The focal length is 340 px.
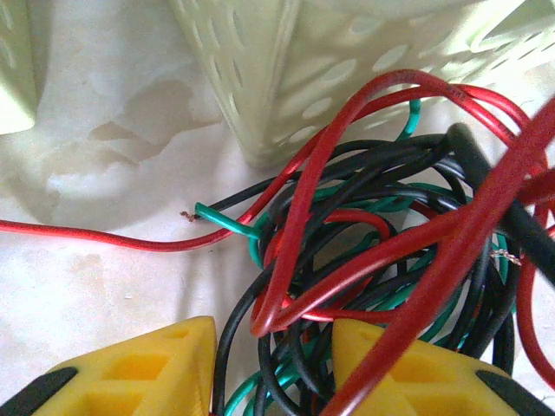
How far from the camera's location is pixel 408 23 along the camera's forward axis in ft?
0.226

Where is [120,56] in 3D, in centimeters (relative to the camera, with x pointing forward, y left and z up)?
(13.2, 5.9, 6.0)

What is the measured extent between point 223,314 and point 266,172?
5.2cm

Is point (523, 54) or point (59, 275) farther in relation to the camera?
point (523, 54)

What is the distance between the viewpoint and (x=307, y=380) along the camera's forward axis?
0.084 metres

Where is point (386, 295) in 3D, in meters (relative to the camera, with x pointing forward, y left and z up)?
(0.096, -0.032, -0.024)

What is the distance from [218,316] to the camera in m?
0.110

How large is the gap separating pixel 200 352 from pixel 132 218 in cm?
5.6

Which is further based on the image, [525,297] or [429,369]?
[525,297]

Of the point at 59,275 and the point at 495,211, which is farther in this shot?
the point at 59,275

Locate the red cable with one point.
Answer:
(303, 217)

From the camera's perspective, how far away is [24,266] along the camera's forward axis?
105 mm

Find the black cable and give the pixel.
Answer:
(228,338)

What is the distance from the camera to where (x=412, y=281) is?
0.316 ft

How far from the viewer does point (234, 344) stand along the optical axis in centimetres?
10.8

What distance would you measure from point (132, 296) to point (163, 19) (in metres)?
0.111

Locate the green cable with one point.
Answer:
[227,219]

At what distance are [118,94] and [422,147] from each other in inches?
4.24

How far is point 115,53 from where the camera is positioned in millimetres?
132

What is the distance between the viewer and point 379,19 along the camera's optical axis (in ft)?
0.210
